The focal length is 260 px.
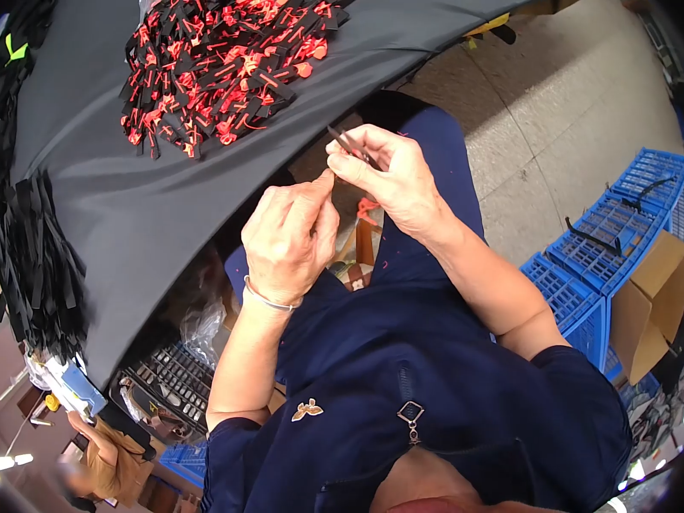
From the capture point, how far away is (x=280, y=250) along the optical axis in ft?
0.63

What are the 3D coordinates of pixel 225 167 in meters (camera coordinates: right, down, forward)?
(-0.122, -0.094, 0.247)

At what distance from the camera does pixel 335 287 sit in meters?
0.43

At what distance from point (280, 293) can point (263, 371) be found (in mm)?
112

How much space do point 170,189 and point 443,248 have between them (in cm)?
31.2

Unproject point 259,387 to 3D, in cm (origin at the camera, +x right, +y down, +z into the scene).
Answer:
(-9.7, 15.7, 27.6)

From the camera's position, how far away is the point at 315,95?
0.22 m

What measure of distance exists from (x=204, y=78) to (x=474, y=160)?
1028 mm

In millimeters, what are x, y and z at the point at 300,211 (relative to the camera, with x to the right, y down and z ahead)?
(-32, -35, 201)

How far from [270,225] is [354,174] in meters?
0.08

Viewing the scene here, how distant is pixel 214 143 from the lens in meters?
0.24

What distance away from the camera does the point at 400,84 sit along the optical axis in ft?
2.58

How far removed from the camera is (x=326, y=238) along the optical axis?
0.763 ft

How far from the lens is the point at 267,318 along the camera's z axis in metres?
0.25

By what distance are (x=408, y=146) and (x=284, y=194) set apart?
4.58 inches

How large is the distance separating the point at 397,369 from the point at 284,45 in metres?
0.32

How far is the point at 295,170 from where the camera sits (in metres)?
0.25

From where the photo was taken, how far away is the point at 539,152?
2.793 feet
